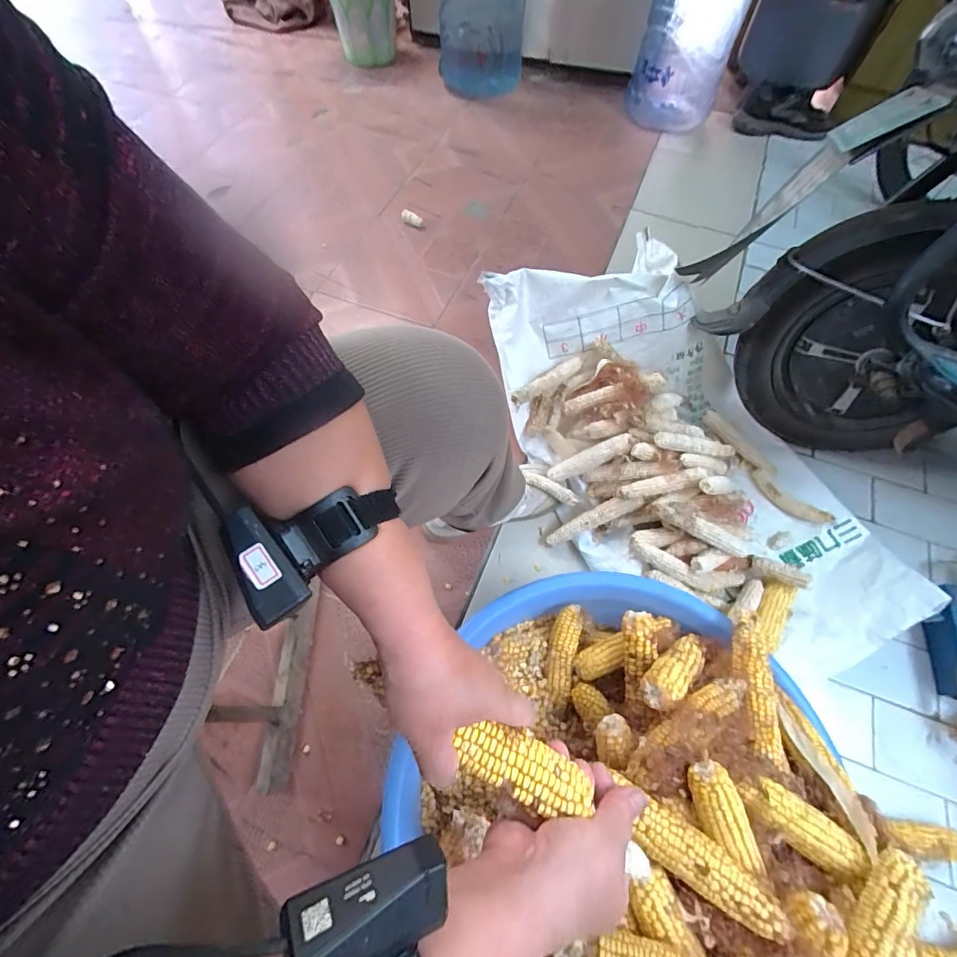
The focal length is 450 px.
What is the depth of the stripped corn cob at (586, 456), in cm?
74.2
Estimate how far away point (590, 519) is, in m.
0.726
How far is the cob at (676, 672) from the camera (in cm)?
49.8
